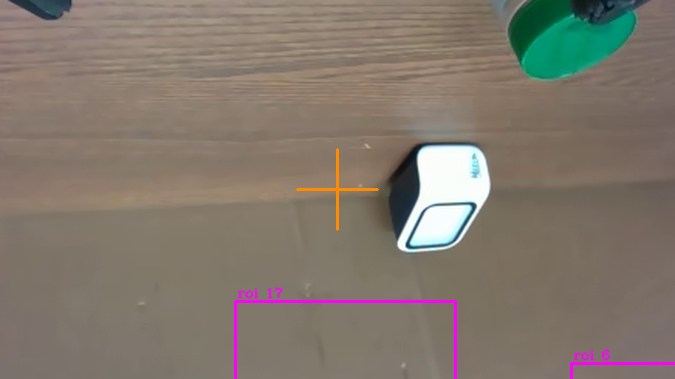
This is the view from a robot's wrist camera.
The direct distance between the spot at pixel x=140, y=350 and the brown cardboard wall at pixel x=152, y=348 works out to 0.013 m.
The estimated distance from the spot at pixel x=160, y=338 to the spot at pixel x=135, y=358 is 0.032 m.
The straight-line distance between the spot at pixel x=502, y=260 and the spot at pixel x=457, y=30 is 0.415 m.
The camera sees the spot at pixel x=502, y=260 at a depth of 0.722 m.
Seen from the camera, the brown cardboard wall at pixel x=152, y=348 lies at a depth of 0.534 m.
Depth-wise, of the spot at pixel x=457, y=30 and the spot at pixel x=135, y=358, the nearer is the spot at pixel x=457, y=30.
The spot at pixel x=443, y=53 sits 0.427 m from the camera.
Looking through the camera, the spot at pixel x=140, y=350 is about 0.530 m away.
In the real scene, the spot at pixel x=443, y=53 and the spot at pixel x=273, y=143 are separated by 0.189 m, point to point.
